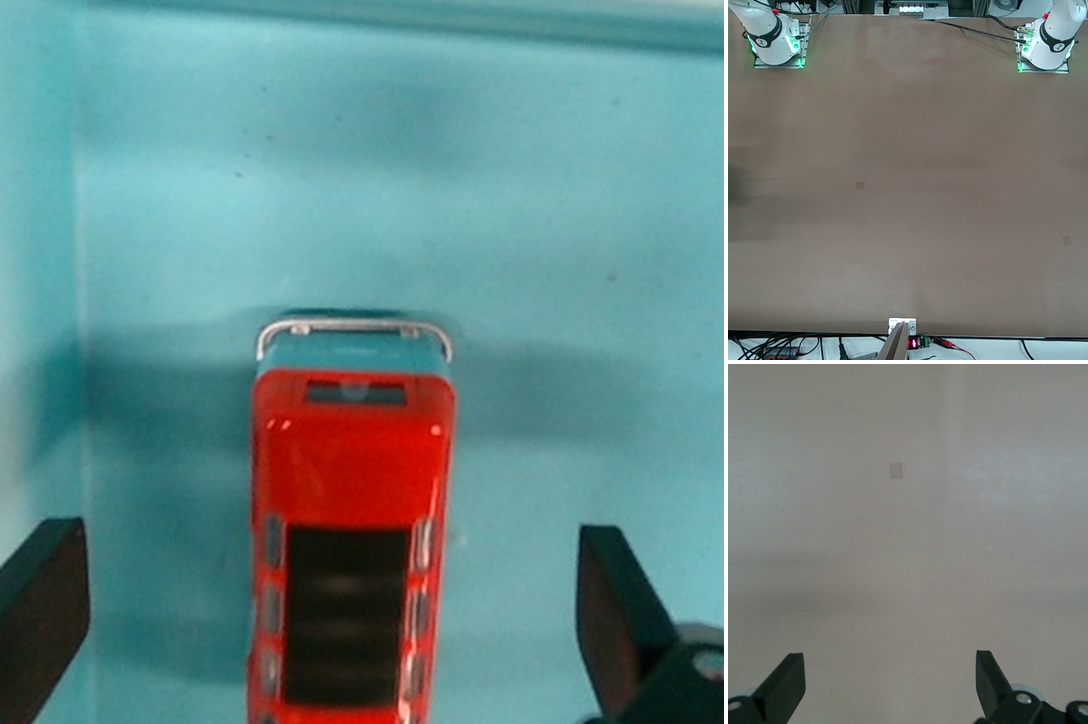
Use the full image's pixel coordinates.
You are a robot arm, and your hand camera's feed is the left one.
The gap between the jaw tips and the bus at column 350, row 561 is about 1.0 inches.
